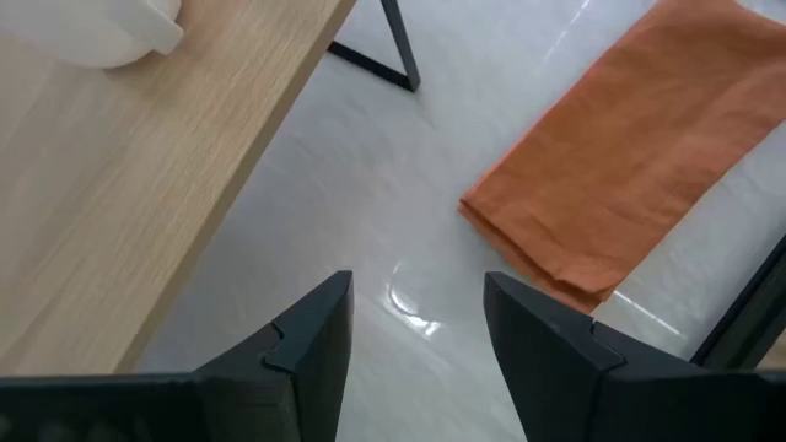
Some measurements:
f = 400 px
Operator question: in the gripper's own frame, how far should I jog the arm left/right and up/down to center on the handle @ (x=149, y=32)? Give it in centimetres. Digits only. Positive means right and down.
-10.4, -7.0
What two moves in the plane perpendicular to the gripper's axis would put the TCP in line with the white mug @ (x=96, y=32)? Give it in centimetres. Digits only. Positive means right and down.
-13.8, -7.2
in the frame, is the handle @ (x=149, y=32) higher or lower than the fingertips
higher
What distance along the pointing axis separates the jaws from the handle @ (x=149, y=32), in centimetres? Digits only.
7.2
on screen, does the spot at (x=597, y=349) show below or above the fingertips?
below
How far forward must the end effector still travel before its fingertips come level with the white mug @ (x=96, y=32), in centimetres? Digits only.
9.1
